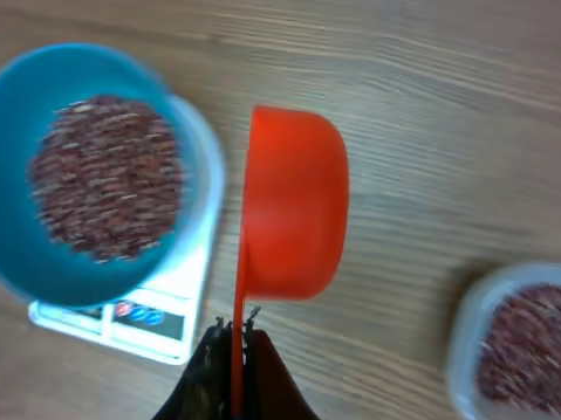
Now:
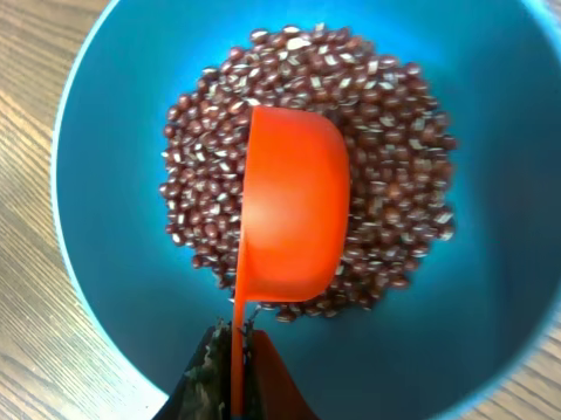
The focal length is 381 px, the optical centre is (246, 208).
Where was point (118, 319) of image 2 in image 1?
[21, 283]
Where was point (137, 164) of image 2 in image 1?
[15, 203]
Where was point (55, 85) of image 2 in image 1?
out of view
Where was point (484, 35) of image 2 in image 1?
[140, 79]
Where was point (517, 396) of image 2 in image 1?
hidden
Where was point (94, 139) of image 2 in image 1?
out of view
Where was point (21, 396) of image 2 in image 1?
out of view
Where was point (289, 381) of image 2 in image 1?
on the gripper
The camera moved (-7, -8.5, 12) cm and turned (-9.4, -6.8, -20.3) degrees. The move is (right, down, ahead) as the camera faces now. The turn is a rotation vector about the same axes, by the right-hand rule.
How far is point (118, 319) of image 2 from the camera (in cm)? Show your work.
Match in image 1: (21, 283)
Lens distortion: small
With the camera's turn undone = (21, 283) rotated by (9.4, 6.8, 20.3) degrees = (77, 149)
Shift in y = 149 - 319 = -170 px
Pixels from centre = 149 - 208 = -59 px
Depth = (focal length × move down - pixels from centre × move ahead) / shift = (381 × (-8.5) - (-59) × 12) / (-170) = (-3238.5 - (-708)) / (-170) = -2530.5 / (-170) = 14.9 cm
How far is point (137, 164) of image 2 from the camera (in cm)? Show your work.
Match in image 1: (15, 203)
Lens distortion: small
With the camera's turn undone = (15, 203) rotated by (9.4, 6.8, 20.3) degrees = (92, 73)
Shift in y = 73 - 164 = -91 px
Pixels from centre = 73 - 208 = -135 px
Depth = (focal length × move down - pixels from centre × move ahead) / shift = (381 × (-8.5) - (-135) × 12) / (-91) = (-3238.5 - (-1620)) / (-91) = -1618.5 / (-91) = 17.8 cm
